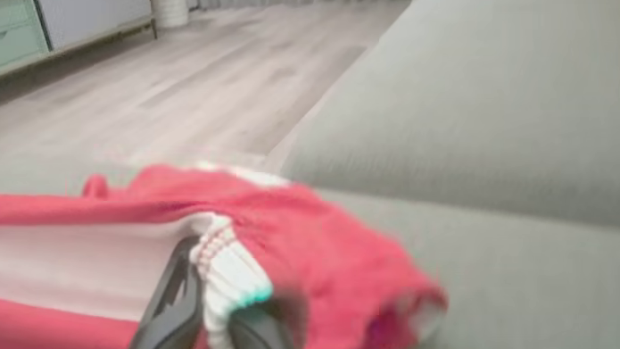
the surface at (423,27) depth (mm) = 924
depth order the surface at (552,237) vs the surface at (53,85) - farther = surface at (53,85)
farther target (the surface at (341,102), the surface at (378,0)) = surface at (378,0)
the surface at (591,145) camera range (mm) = 485
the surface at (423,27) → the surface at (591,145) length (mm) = 508
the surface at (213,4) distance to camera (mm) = 3815
